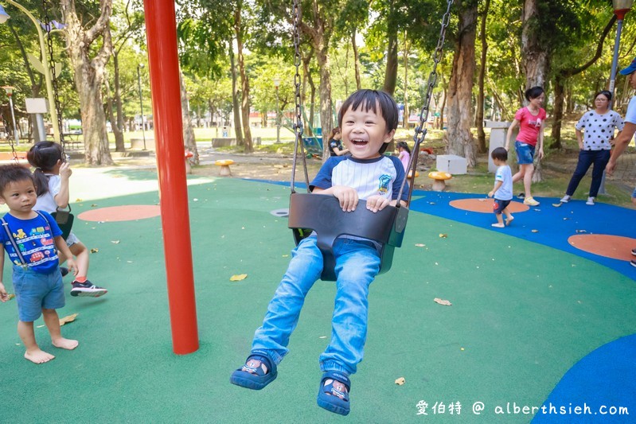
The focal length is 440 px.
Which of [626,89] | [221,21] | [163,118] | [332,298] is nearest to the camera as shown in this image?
[163,118]

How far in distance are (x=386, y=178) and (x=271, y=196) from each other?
6.75 meters

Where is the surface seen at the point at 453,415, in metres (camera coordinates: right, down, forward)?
(0.70, 1.05, 2.28)

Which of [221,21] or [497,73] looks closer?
[221,21]

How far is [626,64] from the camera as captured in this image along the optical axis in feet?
67.9

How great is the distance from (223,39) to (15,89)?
22289mm

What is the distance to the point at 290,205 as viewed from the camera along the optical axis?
2.11m

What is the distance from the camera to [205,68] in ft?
50.5

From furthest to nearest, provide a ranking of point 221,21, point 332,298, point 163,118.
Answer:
point 221,21
point 332,298
point 163,118

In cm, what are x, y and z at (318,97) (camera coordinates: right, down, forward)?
(0, -893, 3444)

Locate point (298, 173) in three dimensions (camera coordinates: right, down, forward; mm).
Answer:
(-558, -1139, 12906)

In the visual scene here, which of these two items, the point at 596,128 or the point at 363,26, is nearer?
the point at 596,128

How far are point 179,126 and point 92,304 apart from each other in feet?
6.24

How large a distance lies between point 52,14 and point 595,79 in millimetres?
26197

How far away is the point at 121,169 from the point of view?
13523 millimetres

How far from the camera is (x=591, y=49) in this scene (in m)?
19.1

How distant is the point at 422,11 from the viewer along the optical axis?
10.5 m

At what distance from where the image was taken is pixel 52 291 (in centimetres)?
288

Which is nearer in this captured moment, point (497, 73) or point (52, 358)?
point (52, 358)

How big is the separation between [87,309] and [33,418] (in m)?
1.44

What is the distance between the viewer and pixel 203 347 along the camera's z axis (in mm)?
2967

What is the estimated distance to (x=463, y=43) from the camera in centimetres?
1077

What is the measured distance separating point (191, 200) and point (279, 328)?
7.00m
